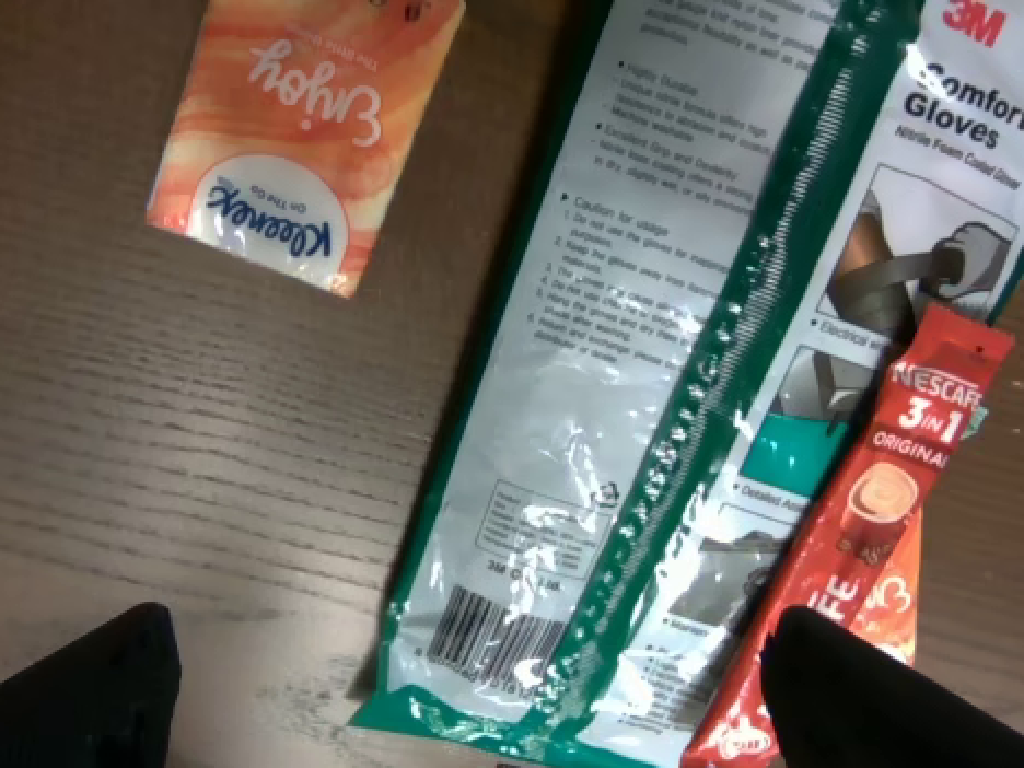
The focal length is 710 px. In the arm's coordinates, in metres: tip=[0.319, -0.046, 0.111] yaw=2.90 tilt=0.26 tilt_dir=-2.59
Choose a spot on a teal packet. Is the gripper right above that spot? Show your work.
Teal packet: at (690, 338)
Where the gripper would land: (385, 398)
Offset right in the picture: about 0.078 m
Offset up in the picture: about 0.023 m
Picture right, in the arm's axes = (cos(yaw), sin(yaw)) = (cos(2.90), sin(2.90)) = (-0.971, 0.239)
Picture up, in the arm's axes = (-sin(yaw), cos(yaw)) = (-0.239, -0.971)
Move = offset right * picture right + offset up * picture up = 0.078 * (-0.971, 0.239) + 0.023 * (-0.239, -0.971) = (-0.081, -0.004) m
New position = tip + move = (0.319, -0.046) + (-0.081, -0.004) = (0.238, -0.050) m
Length of the move = sqrt((-0.081)^2 + (-0.004)^2) = 0.081 m
Lined up (within 0.02 m)? 0.081 >= 0.02, so no
